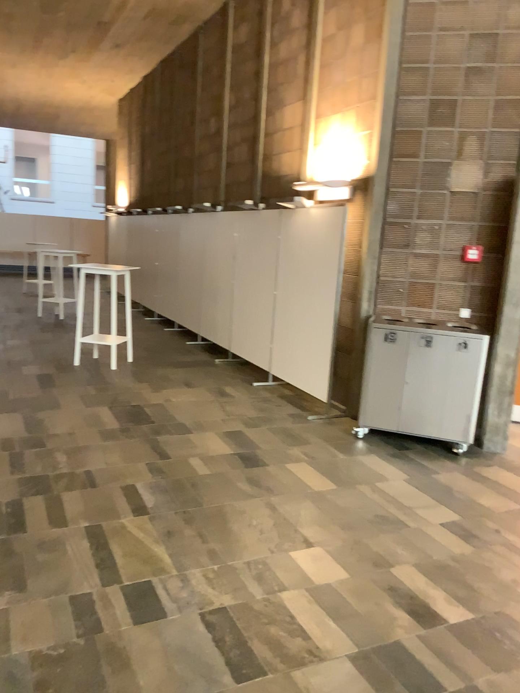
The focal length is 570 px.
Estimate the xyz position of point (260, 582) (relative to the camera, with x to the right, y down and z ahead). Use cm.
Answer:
(0, 115, 271)

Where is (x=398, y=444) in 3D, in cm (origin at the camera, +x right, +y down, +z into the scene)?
(114, 86, 471)

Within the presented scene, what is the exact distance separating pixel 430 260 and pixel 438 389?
116 cm

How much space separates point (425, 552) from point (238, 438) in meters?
1.87

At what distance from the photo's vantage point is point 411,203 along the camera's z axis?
4.98 meters

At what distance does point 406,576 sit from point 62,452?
249cm

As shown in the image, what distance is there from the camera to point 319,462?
13.9 ft

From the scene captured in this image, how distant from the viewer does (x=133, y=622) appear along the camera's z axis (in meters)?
2.37

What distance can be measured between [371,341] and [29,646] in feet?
10.8

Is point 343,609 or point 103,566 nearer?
point 343,609

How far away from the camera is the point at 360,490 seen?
3.82 m

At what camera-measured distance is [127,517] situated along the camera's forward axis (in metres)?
3.22

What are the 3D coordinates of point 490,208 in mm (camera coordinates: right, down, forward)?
(1936, -1093, 4809)

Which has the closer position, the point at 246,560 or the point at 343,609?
the point at 343,609

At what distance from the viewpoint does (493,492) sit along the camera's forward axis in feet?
12.7

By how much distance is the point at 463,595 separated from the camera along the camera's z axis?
2709 millimetres

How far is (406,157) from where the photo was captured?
16.3ft

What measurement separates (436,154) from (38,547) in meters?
4.20

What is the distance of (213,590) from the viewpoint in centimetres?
262

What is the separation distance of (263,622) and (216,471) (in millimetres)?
1580
